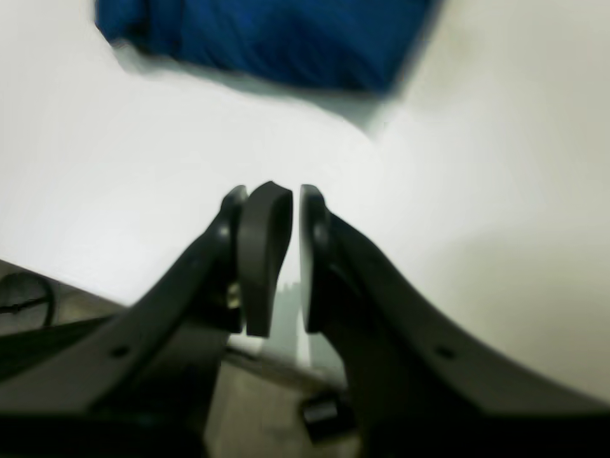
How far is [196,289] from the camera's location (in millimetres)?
73

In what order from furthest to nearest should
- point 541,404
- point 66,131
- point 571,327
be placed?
point 66,131
point 571,327
point 541,404

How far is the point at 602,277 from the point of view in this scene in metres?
0.185

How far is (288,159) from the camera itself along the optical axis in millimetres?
220

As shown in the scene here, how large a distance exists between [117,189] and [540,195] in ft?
0.854

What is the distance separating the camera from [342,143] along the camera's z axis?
0.709ft

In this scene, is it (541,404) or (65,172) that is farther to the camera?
(65,172)

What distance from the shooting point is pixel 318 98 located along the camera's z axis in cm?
22.3

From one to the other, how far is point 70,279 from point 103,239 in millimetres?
34

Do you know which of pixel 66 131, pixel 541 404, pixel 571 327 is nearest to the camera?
pixel 541 404

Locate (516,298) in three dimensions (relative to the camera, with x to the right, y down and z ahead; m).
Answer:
(0.115, 0.038, 0.190)

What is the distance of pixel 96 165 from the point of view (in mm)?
238

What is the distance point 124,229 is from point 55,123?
98mm

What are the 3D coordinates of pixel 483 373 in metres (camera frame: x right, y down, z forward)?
(0.027, 0.022, 0.052)

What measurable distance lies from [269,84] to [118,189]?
0.403 feet

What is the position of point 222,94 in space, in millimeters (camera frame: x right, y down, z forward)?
(-55, -90, 233)

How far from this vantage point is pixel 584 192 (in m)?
0.191

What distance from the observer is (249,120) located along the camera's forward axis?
227 mm

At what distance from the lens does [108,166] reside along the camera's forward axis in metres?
0.236

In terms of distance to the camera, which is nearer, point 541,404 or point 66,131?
point 541,404

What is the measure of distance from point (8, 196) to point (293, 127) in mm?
207

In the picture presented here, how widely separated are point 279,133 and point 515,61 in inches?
5.93
